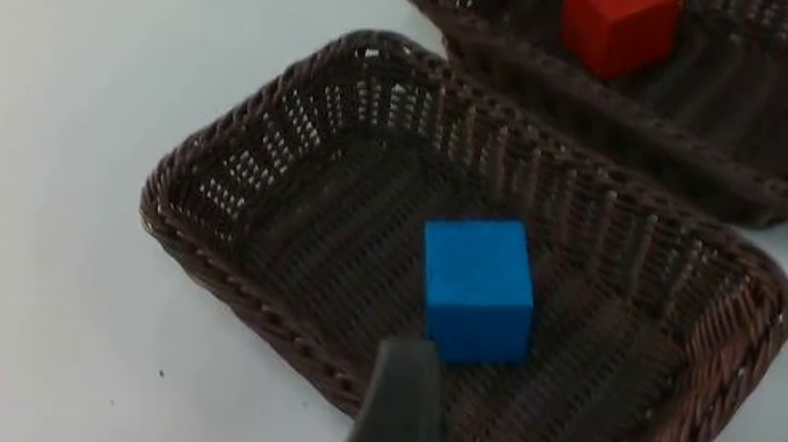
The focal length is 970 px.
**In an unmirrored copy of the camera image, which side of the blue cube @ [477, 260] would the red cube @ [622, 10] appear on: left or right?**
right

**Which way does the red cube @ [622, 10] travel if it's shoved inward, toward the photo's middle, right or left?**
left

